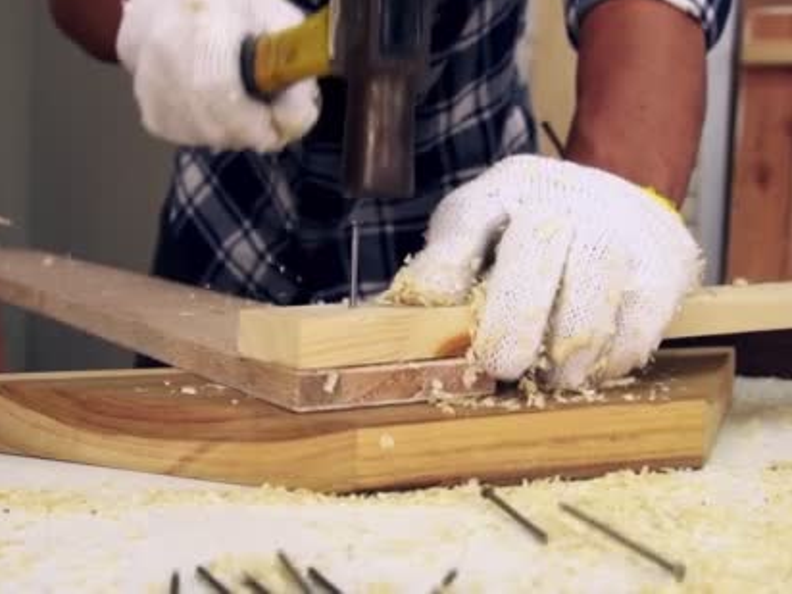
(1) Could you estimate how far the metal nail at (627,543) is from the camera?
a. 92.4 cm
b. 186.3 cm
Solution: a.
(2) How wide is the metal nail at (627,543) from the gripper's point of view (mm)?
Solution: 4 mm.
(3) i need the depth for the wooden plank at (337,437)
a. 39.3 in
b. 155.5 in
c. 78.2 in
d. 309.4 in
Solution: a.
